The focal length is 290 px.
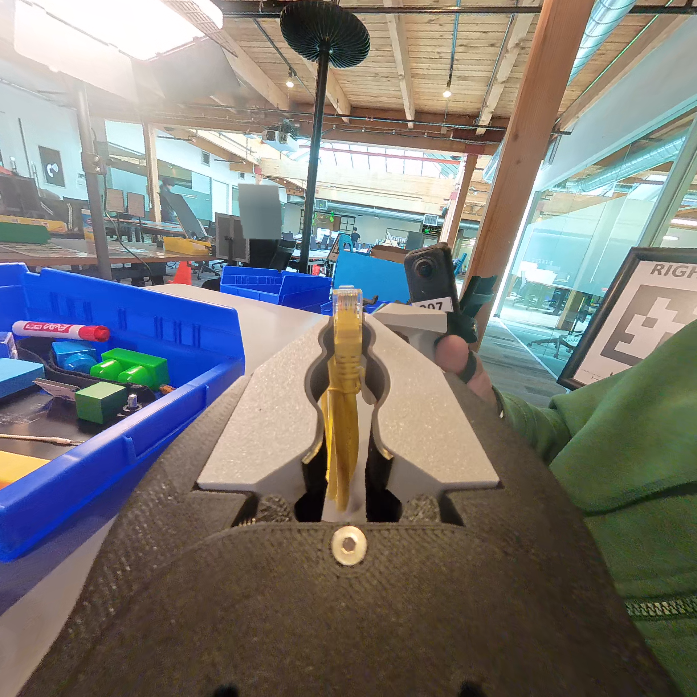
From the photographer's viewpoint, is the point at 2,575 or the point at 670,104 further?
the point at 670,104

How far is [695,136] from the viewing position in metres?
2.062

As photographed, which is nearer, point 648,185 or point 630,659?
point 630,659

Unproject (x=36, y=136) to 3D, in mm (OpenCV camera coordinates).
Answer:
(-5112, -3481, 4797)

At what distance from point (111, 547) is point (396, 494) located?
60 mm

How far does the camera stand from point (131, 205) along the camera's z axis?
4.367m

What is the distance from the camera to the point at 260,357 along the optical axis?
44.4cm

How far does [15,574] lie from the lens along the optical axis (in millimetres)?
151

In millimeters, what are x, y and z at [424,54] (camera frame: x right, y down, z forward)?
(966, -3716, 3698)

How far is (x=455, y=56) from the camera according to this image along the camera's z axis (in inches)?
144.69

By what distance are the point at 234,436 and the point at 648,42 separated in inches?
188.65

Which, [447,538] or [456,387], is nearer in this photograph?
[447,538]

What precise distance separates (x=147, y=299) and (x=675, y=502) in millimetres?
474

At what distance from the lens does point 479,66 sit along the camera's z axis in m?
3.782

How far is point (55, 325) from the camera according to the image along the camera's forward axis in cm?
32.8

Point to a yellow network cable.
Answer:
(346, 362)

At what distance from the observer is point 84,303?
0.332 m

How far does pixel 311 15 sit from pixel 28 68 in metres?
6.108
